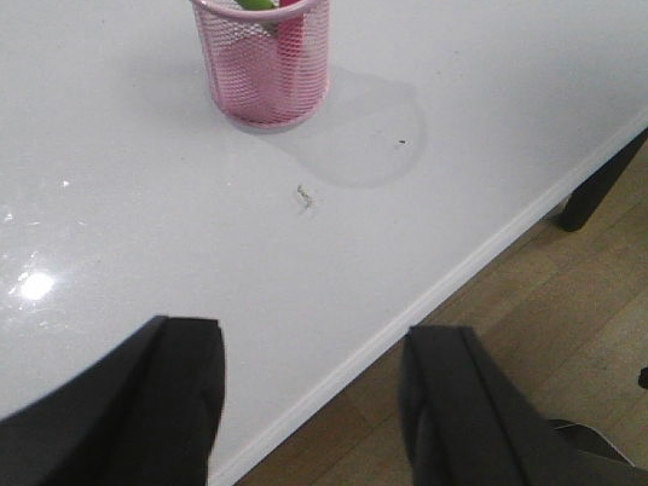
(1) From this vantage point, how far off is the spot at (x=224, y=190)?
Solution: around 361 millimetres
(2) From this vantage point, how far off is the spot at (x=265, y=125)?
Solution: around 379 millimetres
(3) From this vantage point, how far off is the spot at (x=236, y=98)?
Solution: around 364 millimetres
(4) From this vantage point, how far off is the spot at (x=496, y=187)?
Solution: around 366 millimetres
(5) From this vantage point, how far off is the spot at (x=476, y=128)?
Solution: around 384 millimetres
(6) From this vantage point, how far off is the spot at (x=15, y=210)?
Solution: around 352 millimetres
